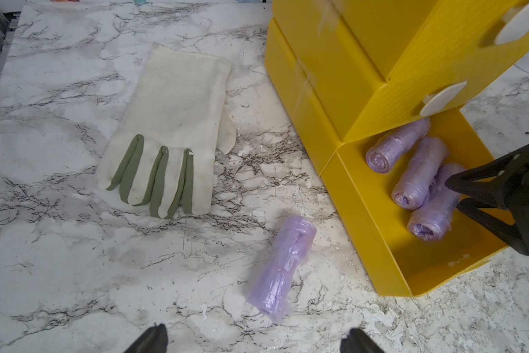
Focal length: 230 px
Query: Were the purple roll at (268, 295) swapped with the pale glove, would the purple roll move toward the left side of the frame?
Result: Yes
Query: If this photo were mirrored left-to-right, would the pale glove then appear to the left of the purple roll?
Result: No
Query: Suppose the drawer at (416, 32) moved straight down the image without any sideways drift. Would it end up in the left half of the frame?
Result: No
